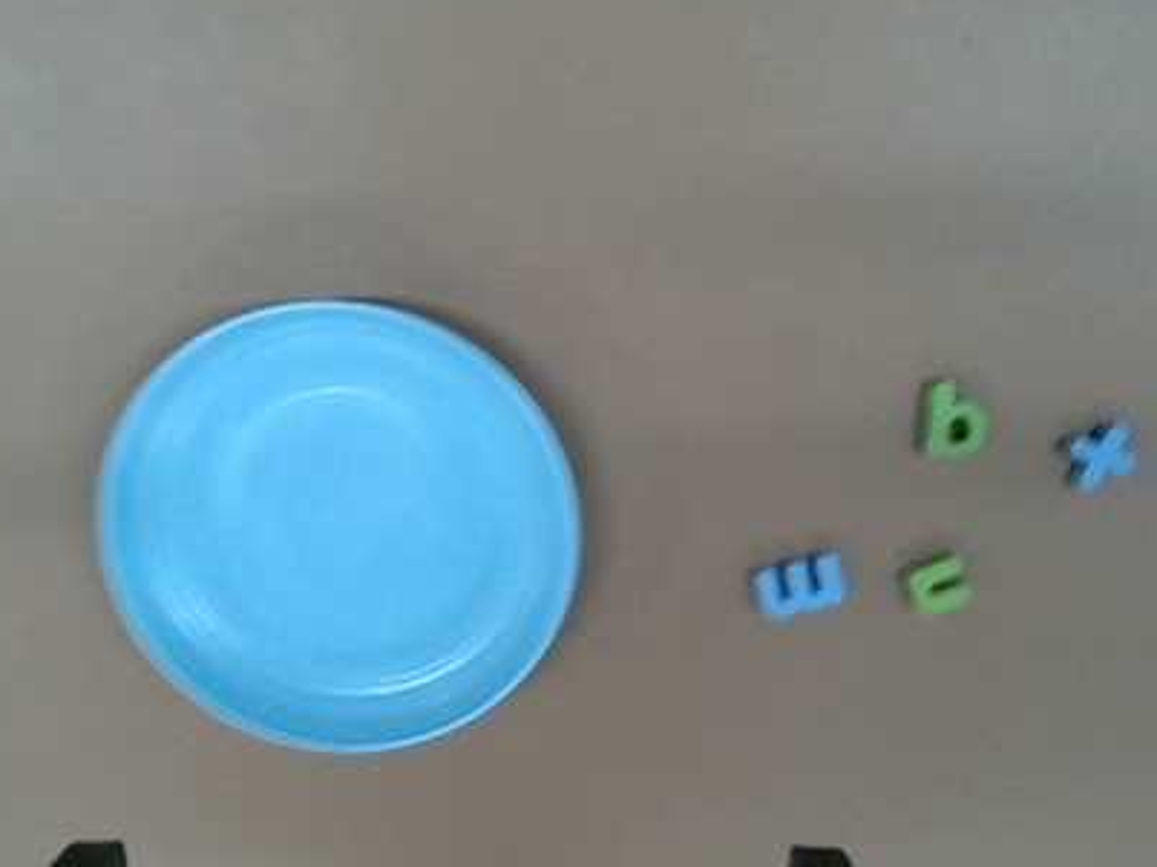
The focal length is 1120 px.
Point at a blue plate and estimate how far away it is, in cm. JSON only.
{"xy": [341, 525], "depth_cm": 48.7}
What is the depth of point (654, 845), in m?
0.542
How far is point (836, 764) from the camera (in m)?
0.529
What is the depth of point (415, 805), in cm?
53.6
